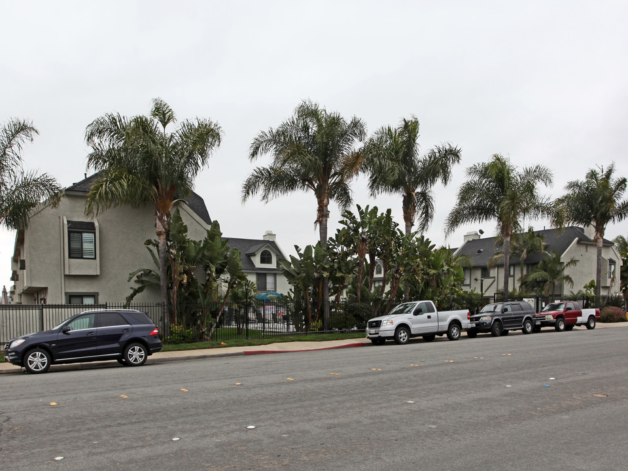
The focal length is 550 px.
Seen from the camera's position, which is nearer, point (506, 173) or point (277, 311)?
point (277, 311)

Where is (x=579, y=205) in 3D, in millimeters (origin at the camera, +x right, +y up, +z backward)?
(18734, 2106, -39048)

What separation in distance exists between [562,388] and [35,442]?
29.6 ft

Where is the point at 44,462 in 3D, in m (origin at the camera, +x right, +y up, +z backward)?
(-2.95, -2.49, -5.93)

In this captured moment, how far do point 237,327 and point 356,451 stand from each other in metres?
18.5

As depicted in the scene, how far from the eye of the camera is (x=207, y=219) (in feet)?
103

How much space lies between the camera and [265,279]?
153 feet

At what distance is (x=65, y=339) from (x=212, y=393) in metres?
6.80

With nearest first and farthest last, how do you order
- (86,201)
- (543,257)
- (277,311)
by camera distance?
(86,201)
(277,311)
(543,257)

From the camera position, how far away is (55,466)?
19.0 feet

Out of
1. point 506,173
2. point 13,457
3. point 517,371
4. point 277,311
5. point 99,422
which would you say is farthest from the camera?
point 506,173

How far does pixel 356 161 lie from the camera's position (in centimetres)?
2508

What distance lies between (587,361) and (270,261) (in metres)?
34.8

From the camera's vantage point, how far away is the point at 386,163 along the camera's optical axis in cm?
2576

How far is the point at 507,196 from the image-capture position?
3211 centimetres

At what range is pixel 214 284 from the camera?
2342cm

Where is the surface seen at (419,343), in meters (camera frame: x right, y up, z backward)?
(4.31, -4.42, -22.42)

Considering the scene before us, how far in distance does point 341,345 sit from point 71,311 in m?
10.6

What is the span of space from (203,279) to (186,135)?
747cm

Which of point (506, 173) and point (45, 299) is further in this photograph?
point (506, 173)

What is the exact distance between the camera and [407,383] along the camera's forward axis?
1119 cm

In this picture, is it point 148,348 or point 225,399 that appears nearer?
point 225,399

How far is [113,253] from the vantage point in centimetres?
2460
